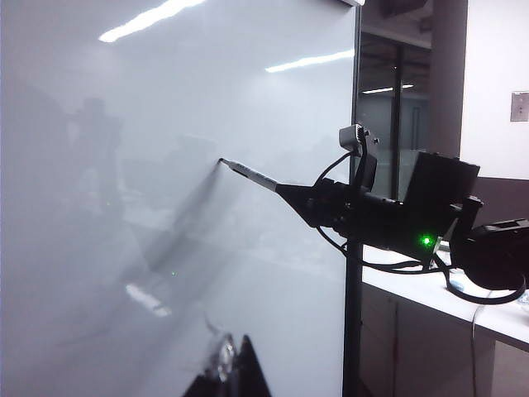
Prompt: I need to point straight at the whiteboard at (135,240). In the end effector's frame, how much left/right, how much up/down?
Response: Left by 17 cm, down by 20 cm

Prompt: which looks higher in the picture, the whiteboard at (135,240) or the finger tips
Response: The whiteboard at (135,240)

